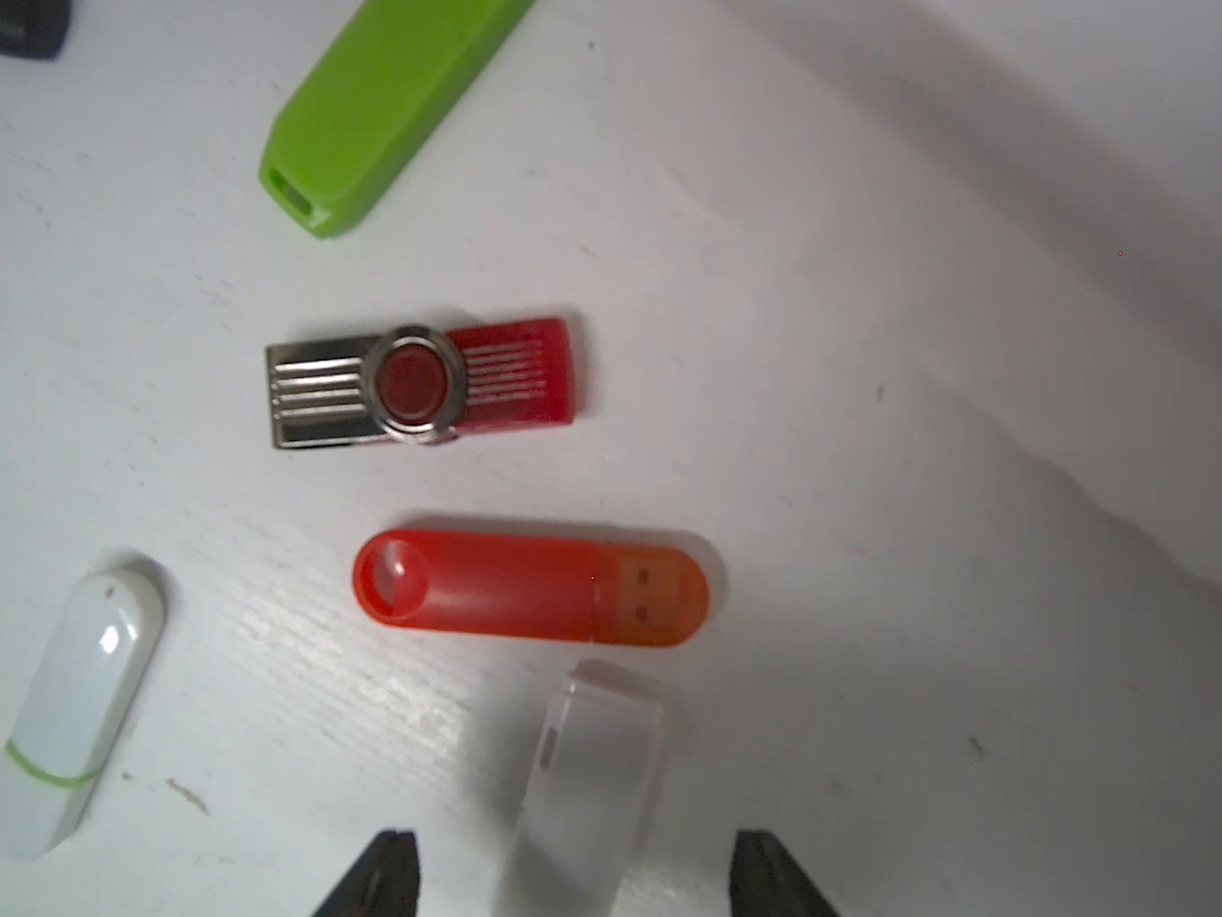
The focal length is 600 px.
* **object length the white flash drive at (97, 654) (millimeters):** 58
